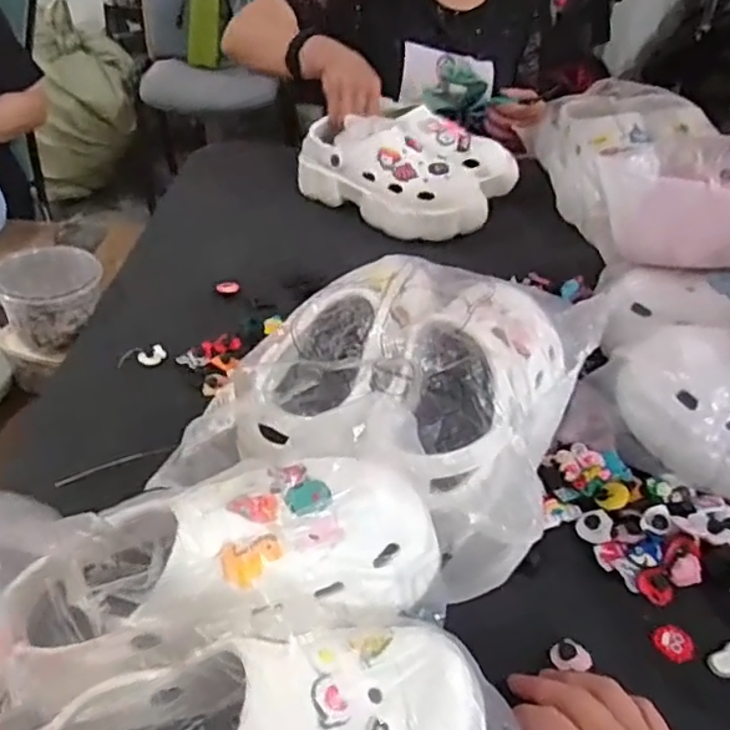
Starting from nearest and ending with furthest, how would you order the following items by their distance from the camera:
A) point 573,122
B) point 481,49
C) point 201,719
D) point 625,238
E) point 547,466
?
point 201,719, point 547,466, point 625,238, point 573,122, point 481,49

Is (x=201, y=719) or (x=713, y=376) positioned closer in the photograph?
(x=201, y=719)

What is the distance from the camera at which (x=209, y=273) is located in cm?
80.8

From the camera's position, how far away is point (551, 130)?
1.028 meters

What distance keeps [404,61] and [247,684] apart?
104.2cm

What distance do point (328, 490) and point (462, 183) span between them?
1.819 ft

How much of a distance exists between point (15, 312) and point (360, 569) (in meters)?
0.533

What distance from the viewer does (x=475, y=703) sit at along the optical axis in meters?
0.363

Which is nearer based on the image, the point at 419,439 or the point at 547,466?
the point at 419,439

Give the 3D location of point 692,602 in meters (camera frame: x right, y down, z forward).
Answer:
(0.226, 0.165, 0.501)

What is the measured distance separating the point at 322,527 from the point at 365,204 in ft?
1.914

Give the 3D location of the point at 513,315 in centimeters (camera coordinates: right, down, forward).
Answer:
(11.7, -3.9, 57.2)

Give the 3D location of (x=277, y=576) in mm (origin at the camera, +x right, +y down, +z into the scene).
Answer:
(-47, 111, 370)

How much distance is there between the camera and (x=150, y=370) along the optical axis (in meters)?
0.674

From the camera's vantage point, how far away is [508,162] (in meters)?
0.949

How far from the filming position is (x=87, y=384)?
676 mm

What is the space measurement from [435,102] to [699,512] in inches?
33.04

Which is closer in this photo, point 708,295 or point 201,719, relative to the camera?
point 201,719

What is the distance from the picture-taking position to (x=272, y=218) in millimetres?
904

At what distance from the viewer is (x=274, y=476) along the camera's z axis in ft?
1.373

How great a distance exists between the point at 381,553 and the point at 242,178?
753 mm

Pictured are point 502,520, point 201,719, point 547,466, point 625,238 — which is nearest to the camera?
point 201,719

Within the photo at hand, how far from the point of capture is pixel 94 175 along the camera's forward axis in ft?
7.842
